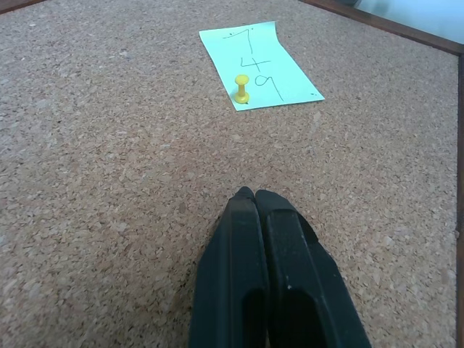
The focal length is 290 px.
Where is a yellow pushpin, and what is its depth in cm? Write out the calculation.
Location: (242, 97)
Opposite edges: (241, 75), (241, 103)
Apparent size = 103 - 75 = 28 px
Actual size ≈ 1.4 cm
Depth = focal length × actual size / apparent size = 290 × 1.4 / 28 = 14.5 cm
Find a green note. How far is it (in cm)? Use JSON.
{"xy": [250, 51], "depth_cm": 17.7}
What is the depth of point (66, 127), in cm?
11.9
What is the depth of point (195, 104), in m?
0.14
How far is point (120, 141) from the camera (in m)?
0.12
